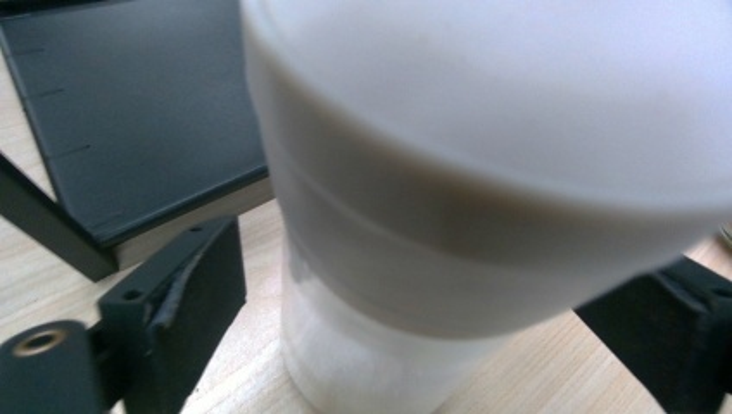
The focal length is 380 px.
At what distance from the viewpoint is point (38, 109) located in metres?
0.190

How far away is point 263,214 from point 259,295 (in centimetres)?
4.3

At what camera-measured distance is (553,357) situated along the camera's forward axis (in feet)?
0.516

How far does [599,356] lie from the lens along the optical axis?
0.159 metres

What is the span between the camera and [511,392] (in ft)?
0.486

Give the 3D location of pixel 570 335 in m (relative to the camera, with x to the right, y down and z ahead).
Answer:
(0.090, 0.056, 0.164)

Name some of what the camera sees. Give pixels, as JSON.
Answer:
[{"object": "white jar", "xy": [449, 199]}]

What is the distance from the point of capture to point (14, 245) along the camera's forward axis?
0.509 ft

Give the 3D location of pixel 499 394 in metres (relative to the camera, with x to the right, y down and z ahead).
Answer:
(0.053, 0.074, 0.147)

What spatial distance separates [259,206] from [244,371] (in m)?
0.078

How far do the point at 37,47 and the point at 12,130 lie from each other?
59 millimetres

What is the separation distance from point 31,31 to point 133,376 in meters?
0.271

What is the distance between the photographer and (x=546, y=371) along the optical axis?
154 mm

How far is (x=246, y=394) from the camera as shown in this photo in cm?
13.5

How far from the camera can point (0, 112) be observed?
198 mm
